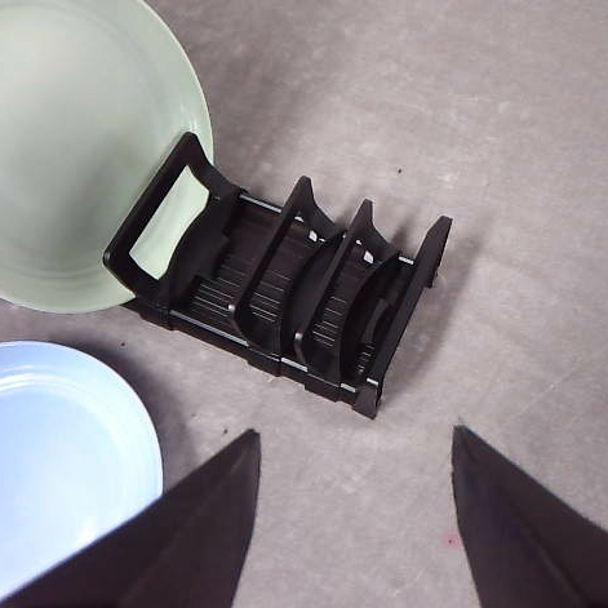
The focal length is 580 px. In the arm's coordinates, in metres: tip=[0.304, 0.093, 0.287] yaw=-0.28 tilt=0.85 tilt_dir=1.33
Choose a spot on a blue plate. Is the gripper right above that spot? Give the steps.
Blue plate: pixel (21, 452)
Spot straight below the gripper: (373, 555)
Error right in the image ≈ -0.225 m
Error up in the image ≈ 0.060 m
Image right, in the arm's axes = (cos(yaw), sin(yaw)) = (cos(-0.28), sin(-0.28)) = (0.961, -0.276)
Image up, in the arm's axes = (-sin(yaw), cos(yaw)) = (0.276, 0.961)
Move = error right · image right + error up · image up = -0.225 · (0.961, -0.276) + 0.060 · (0.276, 0.961) = (-0.200, 0.120) m
New position = tip + move = (0.304, 0.093) + (-0.200, 0.120) = (0.104, 0.213) m
Length of the move = √((-0.200)² + 0.120²) = 0.233 m
Lined up (within 0.02 m)? 0.233 ≥ 0.02, so no
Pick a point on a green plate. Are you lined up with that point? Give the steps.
Green plate: pixel (48, 142)
Spot straight below the gripper: (373, 555)
Error right in the image ≈ -0.189 m
Error up in the image ≈ 0.215 m
Image right, in the arm's axes = (cos(yaw), sin(yaw)) = (cos(-0.28), sin(-0.28)) = (0.961, -0.276)
Image up, in the arm's axes = (-sin(yaw), cos(yaw)) = (0.276, 0.961)
Move = error right · image right + error up · image up = -0.189 · (0.961, -0.276) + 0.215 · (0.276, 0.961) = (-0.122, 0.259) m
New position = tip + move = (0.304, 0.093) + (-0.122, 0.259) = (0.182, 0.352) m
Length of the move = √((-0.122)² + 0.259²) = 0.286 m
Lined up (within 0.02 m)? 0.286 ≥ 0.02, so no
